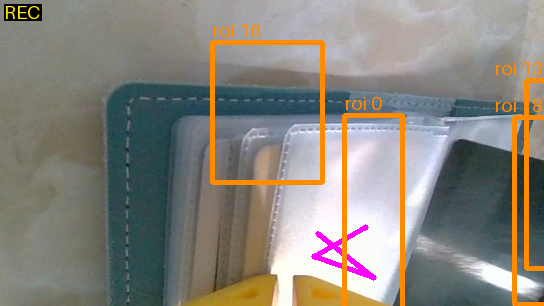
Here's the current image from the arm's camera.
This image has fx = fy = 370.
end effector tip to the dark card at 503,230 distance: 74 millimetres
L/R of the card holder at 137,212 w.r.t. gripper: Left
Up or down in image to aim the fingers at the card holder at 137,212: Up
